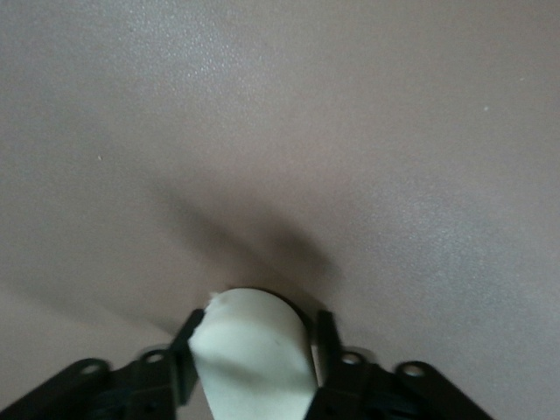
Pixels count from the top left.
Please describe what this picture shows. The picture shows a white object with a rounded end between two black gripper fingers, in front of a plain greyish-beige surface with soft shadows.
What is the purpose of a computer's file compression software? It reduces the size of files so that they take up less storage space and can be transferred more quickly.
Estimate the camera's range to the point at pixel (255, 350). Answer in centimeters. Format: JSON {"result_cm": 13.0}
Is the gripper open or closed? The gripper is partly closed, with its fingers on either side of an object.
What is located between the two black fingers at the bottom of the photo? A white object with a rounded end
